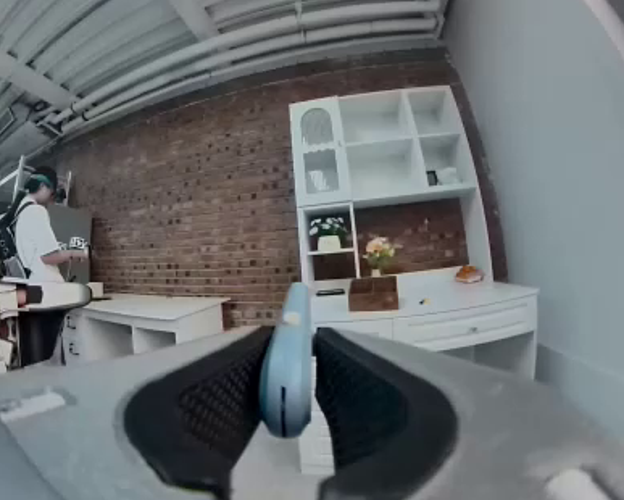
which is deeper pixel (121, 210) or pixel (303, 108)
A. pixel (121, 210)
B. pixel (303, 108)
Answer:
A. pixel (121, 210)
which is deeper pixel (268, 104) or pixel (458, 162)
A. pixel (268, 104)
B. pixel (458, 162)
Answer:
A. pixel (268, 104)
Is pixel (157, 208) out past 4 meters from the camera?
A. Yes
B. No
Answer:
B. No
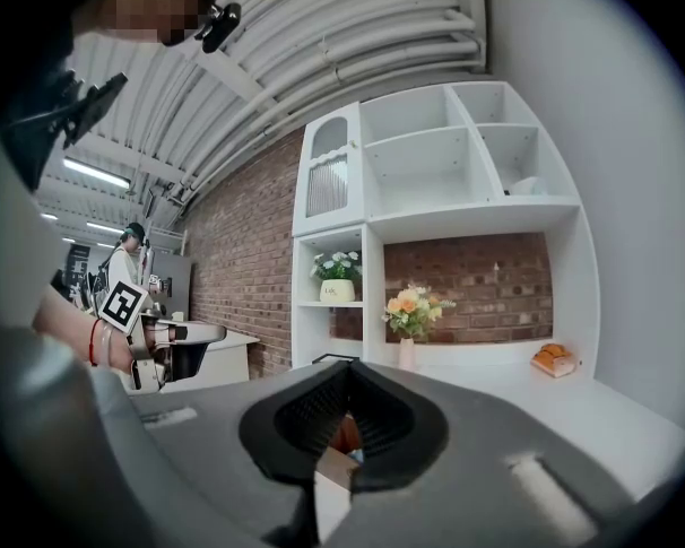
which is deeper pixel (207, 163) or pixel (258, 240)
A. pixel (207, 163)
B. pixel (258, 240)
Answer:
A. pixel (207, 163)
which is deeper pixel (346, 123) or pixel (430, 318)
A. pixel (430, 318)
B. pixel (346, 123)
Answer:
B. pixel (346, 123)
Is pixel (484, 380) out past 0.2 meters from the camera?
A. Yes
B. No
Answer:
A. Yes
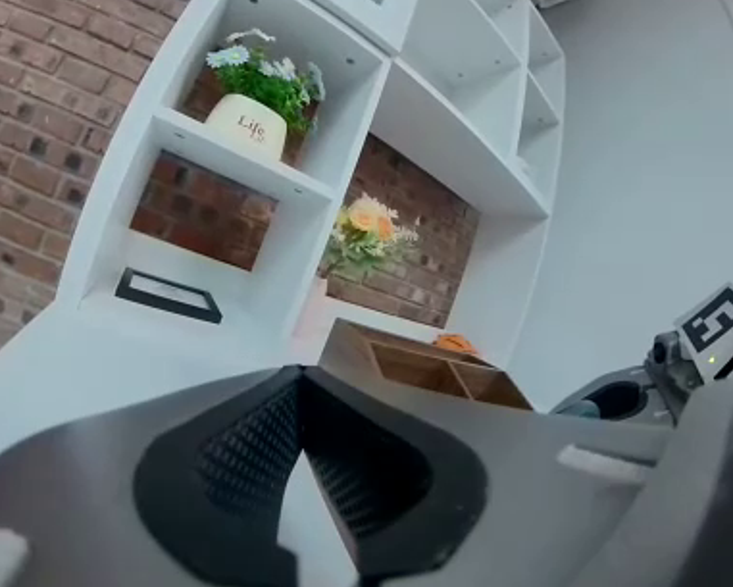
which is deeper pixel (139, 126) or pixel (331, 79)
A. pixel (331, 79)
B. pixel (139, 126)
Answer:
A. pixel (331, 79)
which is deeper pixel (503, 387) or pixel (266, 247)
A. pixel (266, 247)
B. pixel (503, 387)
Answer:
A. pixel (266, 247)
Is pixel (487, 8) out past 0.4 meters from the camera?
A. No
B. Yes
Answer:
B. Yes
